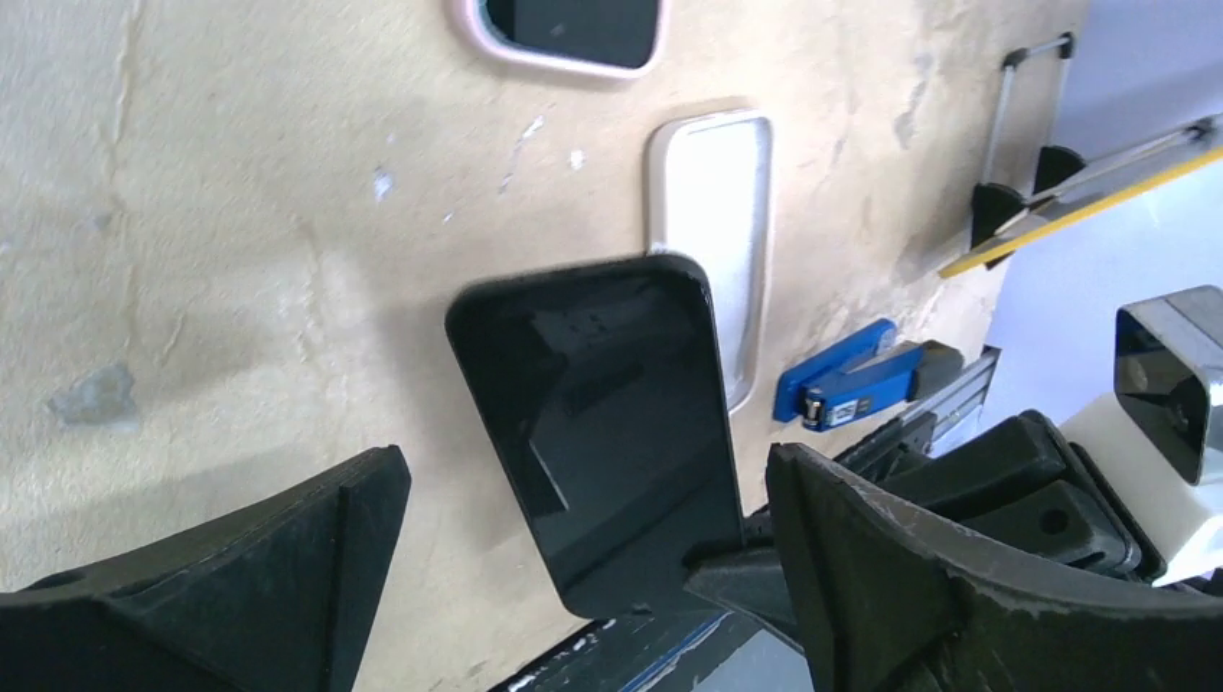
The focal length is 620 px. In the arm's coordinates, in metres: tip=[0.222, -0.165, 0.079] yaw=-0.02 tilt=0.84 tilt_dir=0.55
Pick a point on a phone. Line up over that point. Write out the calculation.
Phone: at (606, 389)
Spot straight below the gripper: (499, 400)
Error right in the picture: about 0.022 m
Error up in the picture: about 0.003 m
Picture right, in the arm's axes = (cos(yaw), sin(yaw)) = (cos(-0.02), sin(-0.02)) = (1.000, -0.020)
Picture up, in the arm's axes = (-sin(yaw), cos(yaw)) = (0.020, 1.000)
Move = error right * picture right + error up * picture up = 0.022 * (1.000, -0.020) + 0.003 * (0.020, 1.000) = (0.022, 0.003) m
New position = tip + move = (0.222, -0.165) + (0.022, 0.003) = (0.244, -0.162) m
Distance to move = sqrt(0.022^2 + 0.003^2) = 0.022 m
Already lined up (within 0.02 m)? 0.022 >= 0.02, so no
